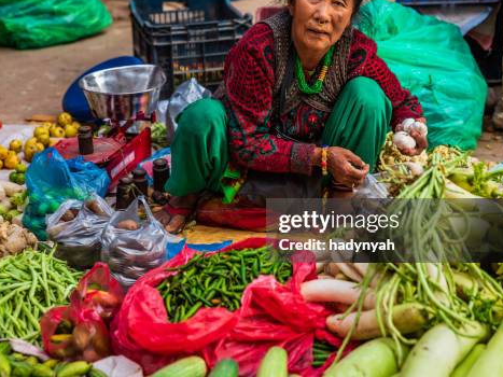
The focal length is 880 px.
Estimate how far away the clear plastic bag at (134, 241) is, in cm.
357.2
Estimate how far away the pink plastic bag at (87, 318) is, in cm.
292.0
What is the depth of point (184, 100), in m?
5.078
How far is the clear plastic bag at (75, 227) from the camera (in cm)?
376.2
